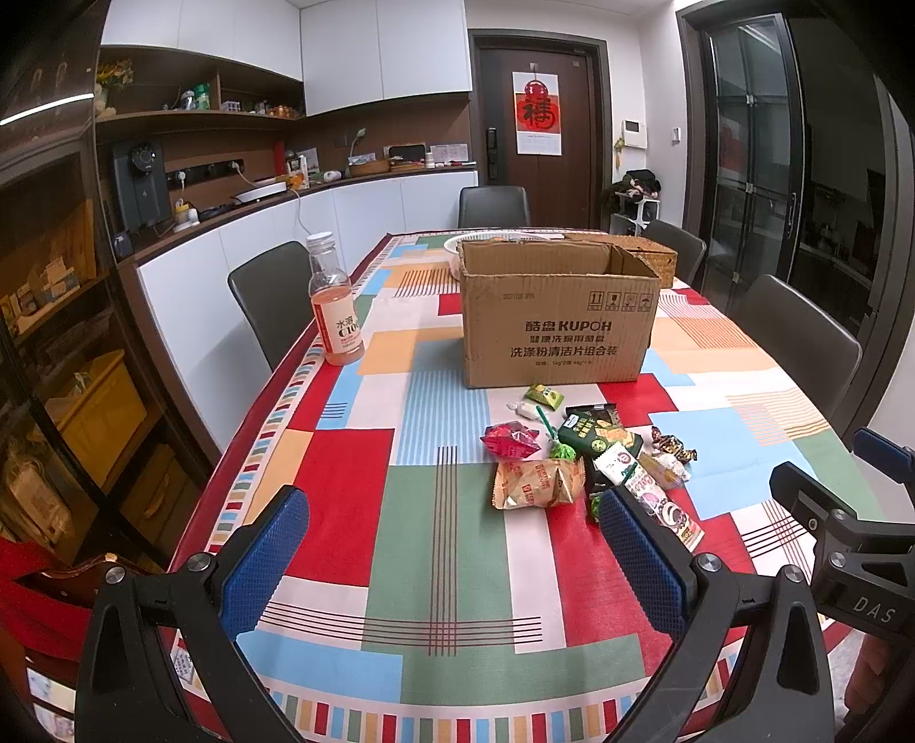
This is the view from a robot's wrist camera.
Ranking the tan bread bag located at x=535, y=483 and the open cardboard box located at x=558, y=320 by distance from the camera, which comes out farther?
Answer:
the open cardboard box
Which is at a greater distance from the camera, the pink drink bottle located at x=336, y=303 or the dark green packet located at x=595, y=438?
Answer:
the pink drink bottle
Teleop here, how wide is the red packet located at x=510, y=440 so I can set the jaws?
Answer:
1.4 inches
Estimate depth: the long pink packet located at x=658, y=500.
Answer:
10.1 inches
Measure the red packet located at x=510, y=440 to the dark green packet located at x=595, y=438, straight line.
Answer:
3.3 inches
